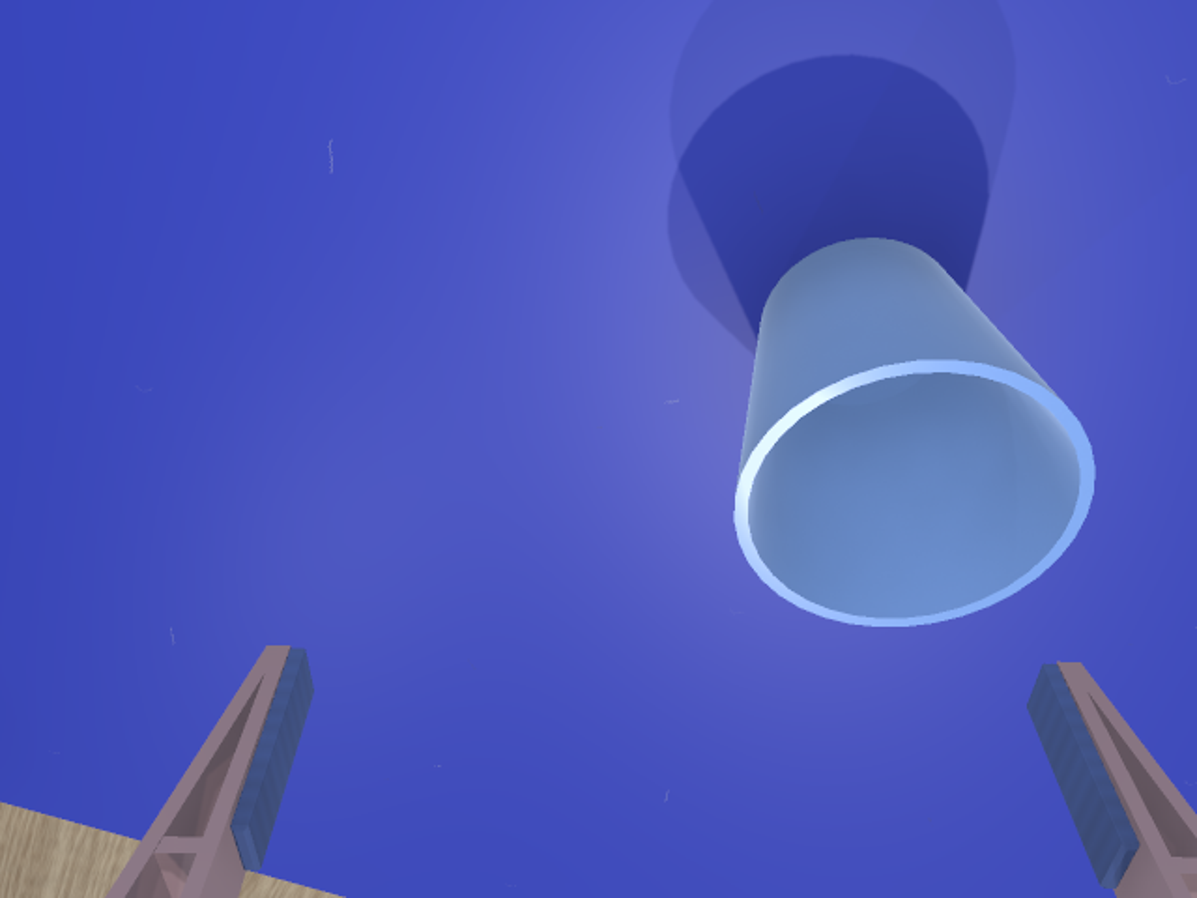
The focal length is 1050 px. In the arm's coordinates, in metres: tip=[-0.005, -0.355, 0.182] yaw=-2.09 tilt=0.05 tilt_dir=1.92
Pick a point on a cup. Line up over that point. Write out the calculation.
Cup: pixel (900, 453)
Where the gripper would land: (665, 154)
Gap right in the picture ≈ 0.068 m
Gap up in the picture ≈ -0.072 m
Picture right, in the arm's axes = (cos(yaw), sin(yaw)) = (cos(-2.09), sin(-2.09)) = (-0.496, -0.868)
Picture up, in the arm's axes = (-sin(yaw), cos(yaw)) = (0.868, -0.496)
Move = gap right × picture right + gap up × picture up = 0.068 × (-0.496, -0.868) + (-0.072) × (0.868, -0.496) = (-0.096, -0.023) m
New position = tip + move = (-0.005, -0.355) + (-0.096, -0.023) = (-0.101, -0.378) m
Length of the move = √((-0.096)² + (-0.023)²) = 0.099 m
Lined up before the move (within 0.02 m)? 0.099 ≥ 0.02, so no
